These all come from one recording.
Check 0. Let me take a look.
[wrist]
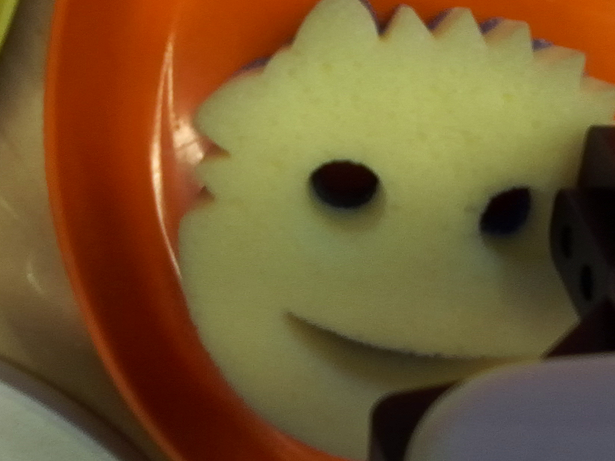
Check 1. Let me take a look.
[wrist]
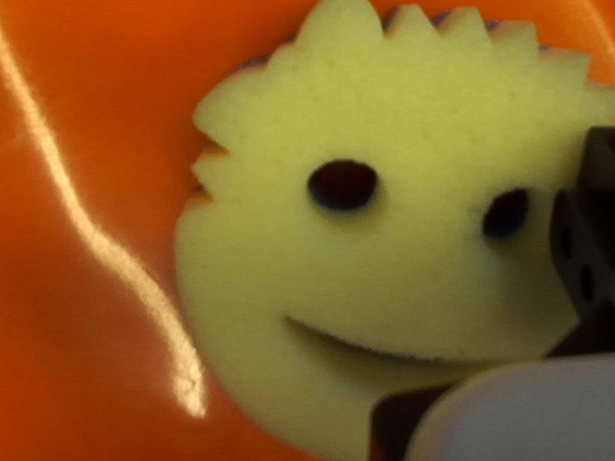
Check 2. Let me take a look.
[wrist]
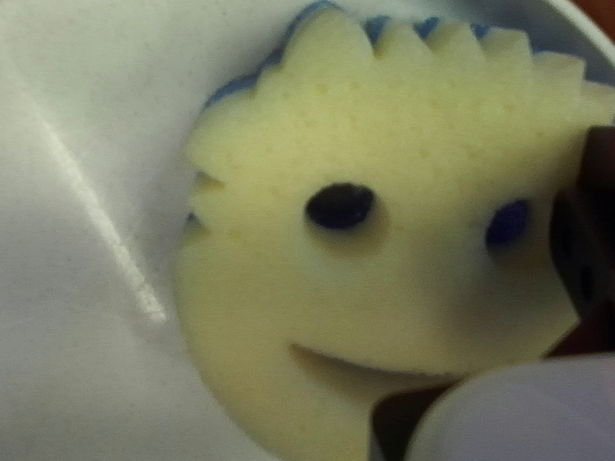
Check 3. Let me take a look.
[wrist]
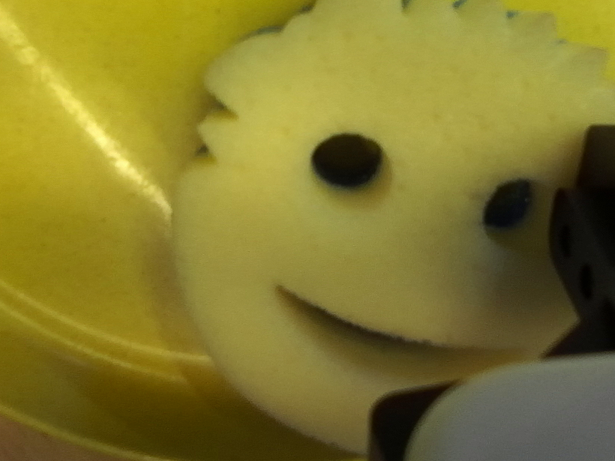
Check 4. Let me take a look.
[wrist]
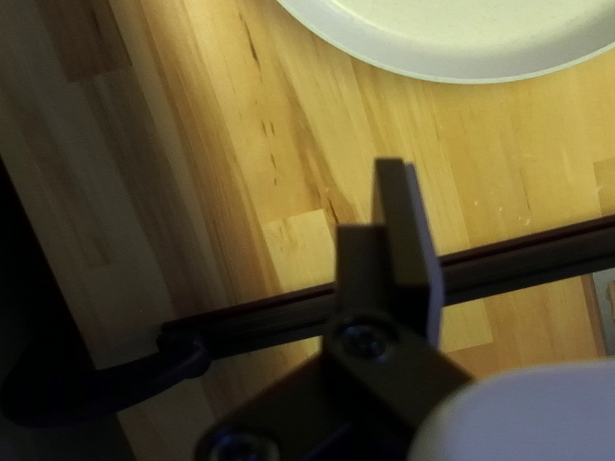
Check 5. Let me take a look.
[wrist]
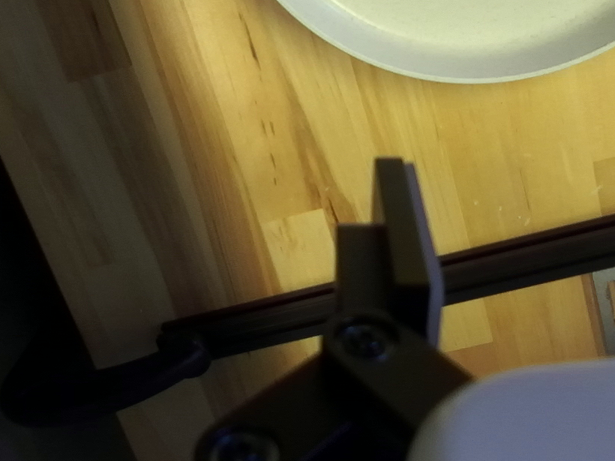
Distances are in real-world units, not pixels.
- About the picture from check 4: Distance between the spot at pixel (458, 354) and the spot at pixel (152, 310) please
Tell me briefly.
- My estimate is 17.3cm.
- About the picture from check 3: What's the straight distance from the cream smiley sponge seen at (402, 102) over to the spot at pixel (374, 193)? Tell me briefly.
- It's about 2.0cm.
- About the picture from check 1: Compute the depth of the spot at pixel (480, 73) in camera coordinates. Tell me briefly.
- 15.9cm or so.
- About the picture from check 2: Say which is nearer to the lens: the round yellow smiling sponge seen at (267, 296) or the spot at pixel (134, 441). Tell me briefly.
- Should be the round yellow smiling sponge seen at (267, 296).
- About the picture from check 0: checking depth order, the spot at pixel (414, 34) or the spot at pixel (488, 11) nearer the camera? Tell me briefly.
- Looks like the spot at pixel (414, 34).
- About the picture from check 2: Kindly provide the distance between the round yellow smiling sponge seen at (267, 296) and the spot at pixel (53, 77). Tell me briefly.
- Best guess: 7.0cm.
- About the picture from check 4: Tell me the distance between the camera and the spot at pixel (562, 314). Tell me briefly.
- Estimated at 44.2cm.
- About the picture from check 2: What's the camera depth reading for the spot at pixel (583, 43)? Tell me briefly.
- Close to 16.8cm.
